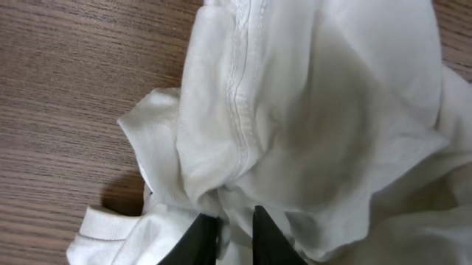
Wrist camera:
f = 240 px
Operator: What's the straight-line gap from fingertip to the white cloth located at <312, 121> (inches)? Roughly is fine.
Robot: 2 in
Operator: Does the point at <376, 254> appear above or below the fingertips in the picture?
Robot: below
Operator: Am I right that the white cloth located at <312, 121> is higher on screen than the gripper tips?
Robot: yes
